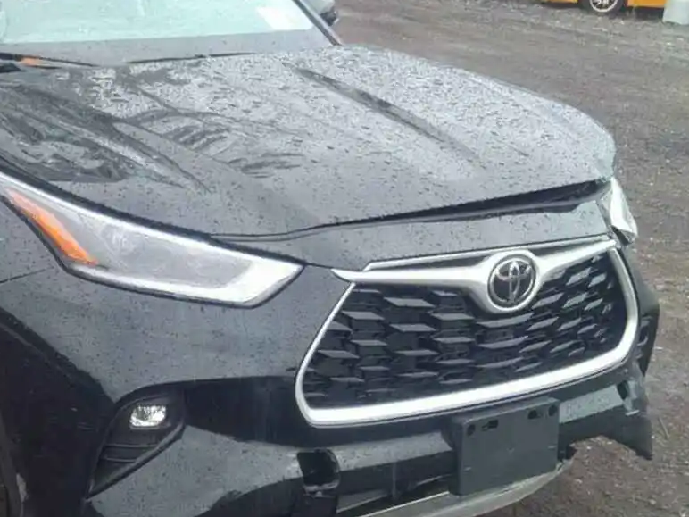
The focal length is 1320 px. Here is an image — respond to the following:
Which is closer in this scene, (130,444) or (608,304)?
(130,444)

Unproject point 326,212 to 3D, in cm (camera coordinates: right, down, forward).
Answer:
(-4, -10, 301)

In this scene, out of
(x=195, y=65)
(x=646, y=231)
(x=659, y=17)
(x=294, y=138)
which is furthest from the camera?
(x=659, y=17)

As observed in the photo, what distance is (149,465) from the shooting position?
2.84 m

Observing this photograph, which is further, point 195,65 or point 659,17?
point 659,17

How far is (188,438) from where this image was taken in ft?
9.42

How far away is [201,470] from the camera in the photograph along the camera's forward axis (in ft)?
9.35

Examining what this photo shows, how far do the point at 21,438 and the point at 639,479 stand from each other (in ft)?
7.68

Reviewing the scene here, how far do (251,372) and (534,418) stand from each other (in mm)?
776

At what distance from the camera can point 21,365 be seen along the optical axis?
2.90 metres

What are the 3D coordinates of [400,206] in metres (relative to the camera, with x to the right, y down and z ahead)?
(0.12, -0.12, 3.07)

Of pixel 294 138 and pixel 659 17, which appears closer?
pixel 294 138

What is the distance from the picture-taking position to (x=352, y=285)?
9.70ft

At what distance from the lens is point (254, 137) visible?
3.34 m

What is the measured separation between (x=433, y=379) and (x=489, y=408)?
0.17 meters

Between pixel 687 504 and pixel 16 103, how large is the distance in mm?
2468

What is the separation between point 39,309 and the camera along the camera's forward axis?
114 inches

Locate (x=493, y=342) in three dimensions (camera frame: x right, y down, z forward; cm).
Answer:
(35, 20, 320)

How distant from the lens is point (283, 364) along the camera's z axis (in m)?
2.87

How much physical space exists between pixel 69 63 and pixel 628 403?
1863 millimetres

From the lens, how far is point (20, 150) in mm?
3122

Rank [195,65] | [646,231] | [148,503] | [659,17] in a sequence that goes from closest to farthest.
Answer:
[148,503]
[195,65]
[646,231]
[659,17]

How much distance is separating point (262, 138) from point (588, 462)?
1883 mm
